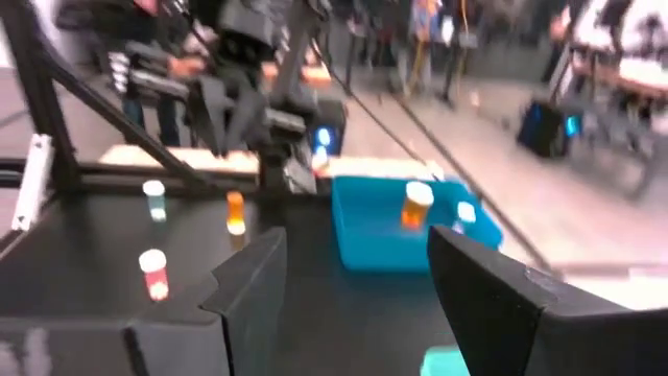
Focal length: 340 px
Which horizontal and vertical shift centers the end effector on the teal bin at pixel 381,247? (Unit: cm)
6.1 cm to the right, 19.7 cm down
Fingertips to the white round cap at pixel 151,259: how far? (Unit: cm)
approx. 37.5 cm
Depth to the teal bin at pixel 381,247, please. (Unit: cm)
approx. 48.8 cm
